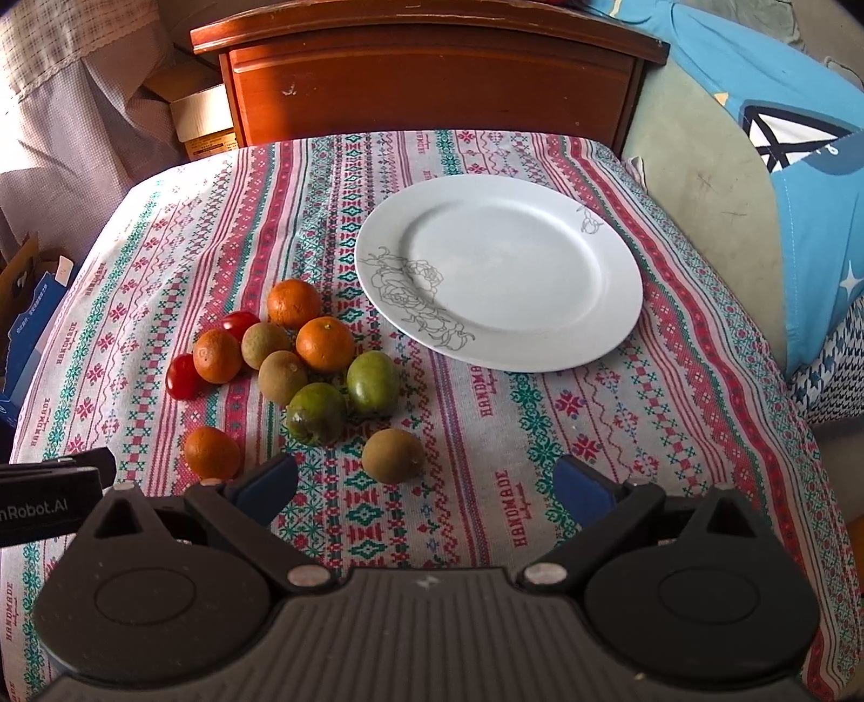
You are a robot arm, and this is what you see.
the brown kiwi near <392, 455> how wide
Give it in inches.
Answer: 1.1 in
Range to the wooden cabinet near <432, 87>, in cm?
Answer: 33.6 cm
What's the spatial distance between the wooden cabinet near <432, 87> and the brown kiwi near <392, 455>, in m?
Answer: 0.358 m
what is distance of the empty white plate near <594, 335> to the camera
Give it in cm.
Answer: 22.7 cm
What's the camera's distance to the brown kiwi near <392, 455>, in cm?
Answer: 17.1 cm
